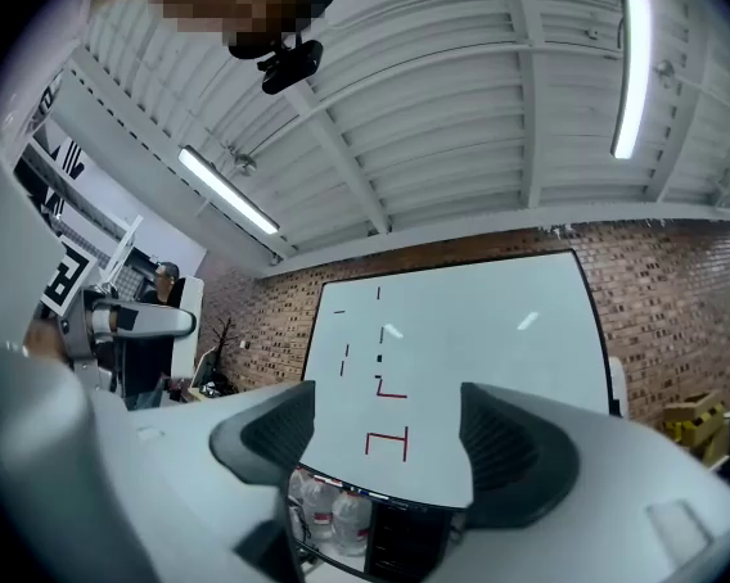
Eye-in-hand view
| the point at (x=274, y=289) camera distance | 265.0 centimetres |
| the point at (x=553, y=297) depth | 49.9 centimetres |
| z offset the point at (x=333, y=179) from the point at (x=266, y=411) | 169.6 centimetres |
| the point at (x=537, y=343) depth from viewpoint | 47.4 centimetres |
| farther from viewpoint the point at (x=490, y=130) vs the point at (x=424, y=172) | the point at (x=424, y=172) |
